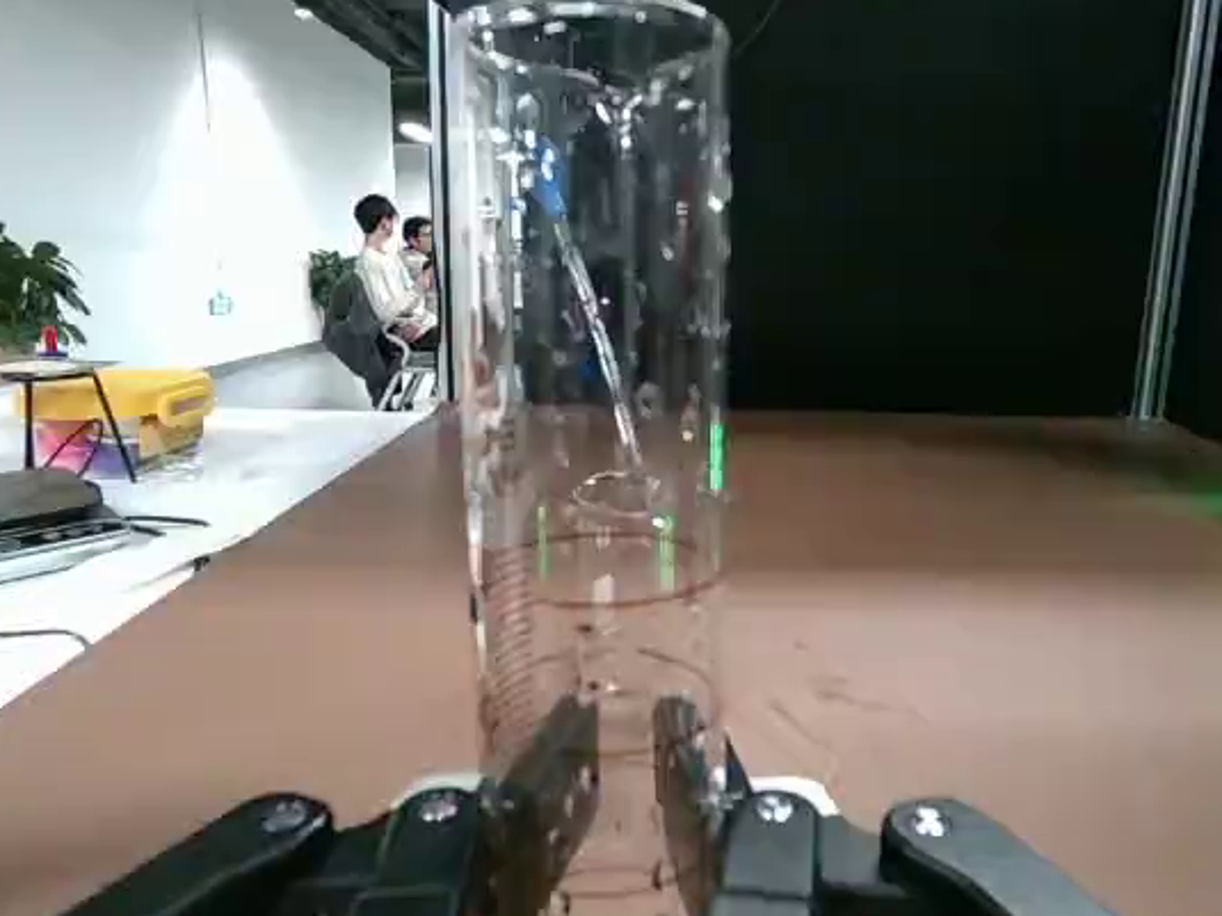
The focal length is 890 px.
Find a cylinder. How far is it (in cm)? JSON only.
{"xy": [590, 115], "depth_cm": 10.2}
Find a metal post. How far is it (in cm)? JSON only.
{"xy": [1204, 35], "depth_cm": 134.9}
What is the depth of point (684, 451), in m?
0.112
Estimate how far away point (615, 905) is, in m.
0.115
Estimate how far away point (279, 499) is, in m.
0.896
